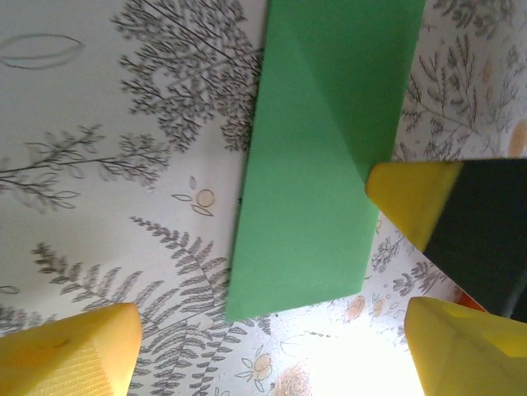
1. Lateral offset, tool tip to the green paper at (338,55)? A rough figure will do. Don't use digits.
right three centimetres
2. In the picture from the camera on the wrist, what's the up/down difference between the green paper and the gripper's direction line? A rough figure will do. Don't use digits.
up seven centimetres
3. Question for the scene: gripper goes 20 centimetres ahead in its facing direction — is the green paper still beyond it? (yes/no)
no
